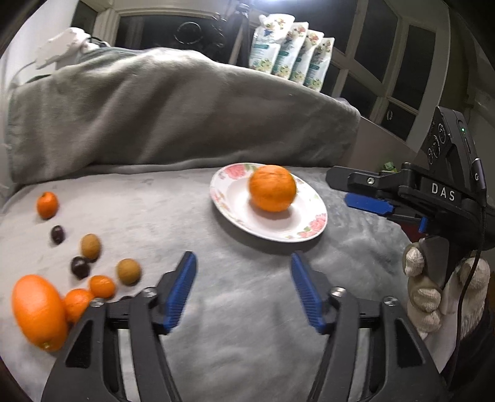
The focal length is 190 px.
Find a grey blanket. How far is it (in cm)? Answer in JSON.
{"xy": [172, 109], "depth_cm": 26.6}
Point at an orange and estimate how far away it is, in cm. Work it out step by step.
Location: (272, 185)
Opposite edges: (248, 188), (296, 188)
Span in the image = 296 - 248 = 48 px
Real span ~ 6.7 cm
Depth = focal length * real span / span in the image = 190 * 6.7 / 48 = 26.5 cm
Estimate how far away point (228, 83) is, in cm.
26.5
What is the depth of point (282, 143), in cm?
40.0
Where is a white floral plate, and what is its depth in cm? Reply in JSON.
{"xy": [305, 219], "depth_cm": 27.7}
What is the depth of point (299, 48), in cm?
38.8
